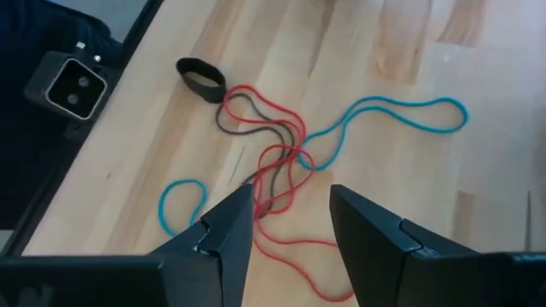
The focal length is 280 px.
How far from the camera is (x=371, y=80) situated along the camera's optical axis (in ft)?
0.784

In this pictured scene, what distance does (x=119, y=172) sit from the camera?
0.245 meters

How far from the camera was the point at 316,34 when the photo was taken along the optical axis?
0.863 ft

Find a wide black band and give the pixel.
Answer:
(200, 78)

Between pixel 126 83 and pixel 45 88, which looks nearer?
pixel 45 88

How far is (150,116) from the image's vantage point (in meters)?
0.260

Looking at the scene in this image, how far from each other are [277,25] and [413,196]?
199 millimetres

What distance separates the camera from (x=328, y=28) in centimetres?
26.3

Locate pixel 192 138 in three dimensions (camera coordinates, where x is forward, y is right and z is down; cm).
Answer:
(24.6, -7.0, -1.2)

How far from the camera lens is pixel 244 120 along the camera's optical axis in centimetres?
24.2

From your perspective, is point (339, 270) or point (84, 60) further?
point (84, 60)

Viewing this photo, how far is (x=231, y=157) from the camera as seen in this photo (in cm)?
23.4

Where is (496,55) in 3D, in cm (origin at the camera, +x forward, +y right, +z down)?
(22.9, 18.9, -8.0)

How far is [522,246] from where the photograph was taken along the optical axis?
18.3cm

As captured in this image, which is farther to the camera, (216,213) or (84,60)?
(84,60)

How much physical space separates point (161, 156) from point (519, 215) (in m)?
0.276

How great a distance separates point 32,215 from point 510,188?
387 millimetres

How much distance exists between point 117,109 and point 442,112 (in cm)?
29.0
